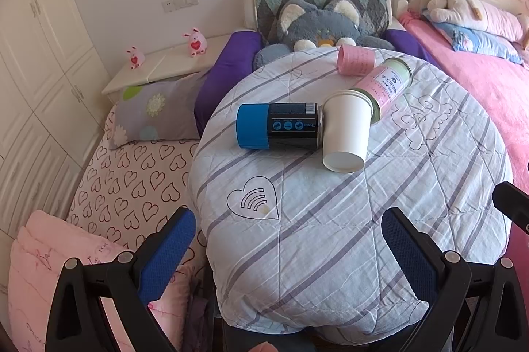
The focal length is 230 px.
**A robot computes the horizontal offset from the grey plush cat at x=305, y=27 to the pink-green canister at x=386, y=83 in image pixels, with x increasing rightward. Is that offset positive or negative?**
Positive.

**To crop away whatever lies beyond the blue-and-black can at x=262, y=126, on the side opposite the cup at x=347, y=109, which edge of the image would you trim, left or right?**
Left.

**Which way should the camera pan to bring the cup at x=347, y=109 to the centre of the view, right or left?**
Right.

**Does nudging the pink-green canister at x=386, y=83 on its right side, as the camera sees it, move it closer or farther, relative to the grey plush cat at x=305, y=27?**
Closer.

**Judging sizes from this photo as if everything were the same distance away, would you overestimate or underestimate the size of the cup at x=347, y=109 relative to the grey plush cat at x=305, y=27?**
Overestimate.

